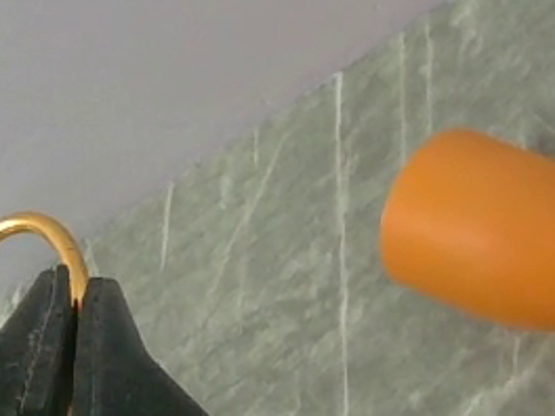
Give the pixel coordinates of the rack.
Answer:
(30, 223)

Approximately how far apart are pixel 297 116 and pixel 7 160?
20.0 centimetres

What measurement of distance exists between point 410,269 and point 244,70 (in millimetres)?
196

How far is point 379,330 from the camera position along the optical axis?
1.699ft

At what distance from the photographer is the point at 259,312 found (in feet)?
1.878

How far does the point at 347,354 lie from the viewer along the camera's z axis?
0.525 meters

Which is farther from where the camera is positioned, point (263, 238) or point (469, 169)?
point (263, 238)

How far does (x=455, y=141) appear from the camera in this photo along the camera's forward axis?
1.450 feet

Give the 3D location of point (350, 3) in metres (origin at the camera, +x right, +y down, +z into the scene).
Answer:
(0.040, -0.120, 0.546)

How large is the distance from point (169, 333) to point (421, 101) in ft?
0.734

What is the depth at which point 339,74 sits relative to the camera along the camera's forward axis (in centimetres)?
58.9

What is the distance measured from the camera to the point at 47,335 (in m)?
0.110

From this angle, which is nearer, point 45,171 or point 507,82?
point 507,82

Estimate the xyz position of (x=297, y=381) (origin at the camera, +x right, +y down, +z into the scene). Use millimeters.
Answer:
(9, 100, 541)

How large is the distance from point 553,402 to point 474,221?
0.322 ft

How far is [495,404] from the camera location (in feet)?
1.530

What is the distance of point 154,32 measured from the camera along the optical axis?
536mm

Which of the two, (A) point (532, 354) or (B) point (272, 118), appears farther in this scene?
(B) point (272, 118)
